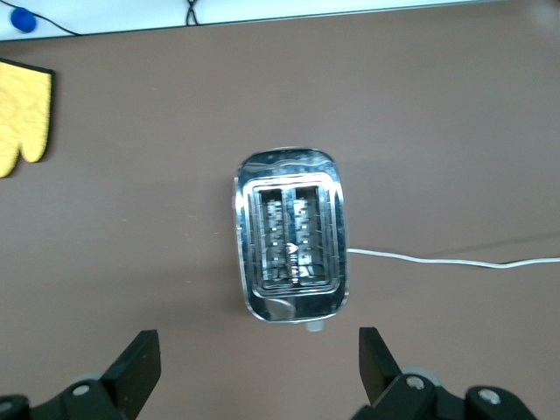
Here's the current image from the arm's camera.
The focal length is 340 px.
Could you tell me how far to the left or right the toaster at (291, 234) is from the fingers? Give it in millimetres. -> 28mm to the right, approximately.
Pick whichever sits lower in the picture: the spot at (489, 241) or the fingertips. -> In the picture, the fingertips appear lower than the spot at (489, 241).
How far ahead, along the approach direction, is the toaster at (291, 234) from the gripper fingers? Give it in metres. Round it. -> Around 0.32m forward.
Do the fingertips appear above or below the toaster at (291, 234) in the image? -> In the image, the fingertips are below the toaster at (291, 234).
